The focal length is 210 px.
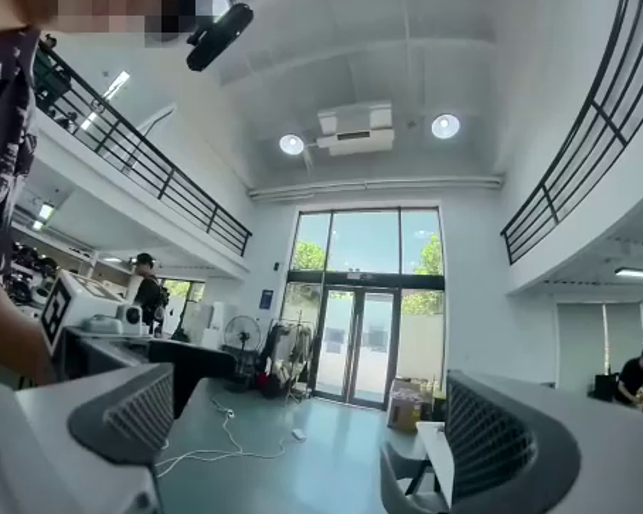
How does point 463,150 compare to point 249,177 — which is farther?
point 249,177

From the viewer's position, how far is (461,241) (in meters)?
4.508

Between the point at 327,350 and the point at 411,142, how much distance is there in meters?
5.578

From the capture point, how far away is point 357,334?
4567 mm

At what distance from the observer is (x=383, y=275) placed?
16.044ft

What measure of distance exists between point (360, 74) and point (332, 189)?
2766 mm

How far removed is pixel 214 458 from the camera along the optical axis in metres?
1.339

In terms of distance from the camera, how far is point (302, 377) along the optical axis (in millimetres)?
4156

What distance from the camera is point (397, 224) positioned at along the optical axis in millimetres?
5360

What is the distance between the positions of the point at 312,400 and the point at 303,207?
16.034ft

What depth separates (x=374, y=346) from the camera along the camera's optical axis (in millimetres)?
4381

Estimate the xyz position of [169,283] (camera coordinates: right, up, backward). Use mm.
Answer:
(-5522, -931, -6622)

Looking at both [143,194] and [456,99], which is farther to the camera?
[456,99]

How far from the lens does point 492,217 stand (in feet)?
14.530

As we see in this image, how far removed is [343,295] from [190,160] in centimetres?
489.2

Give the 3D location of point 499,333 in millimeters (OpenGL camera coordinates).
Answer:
(3663, -1498, -3547)

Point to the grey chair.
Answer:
[410, 499]

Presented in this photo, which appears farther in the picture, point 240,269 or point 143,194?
point 240,269
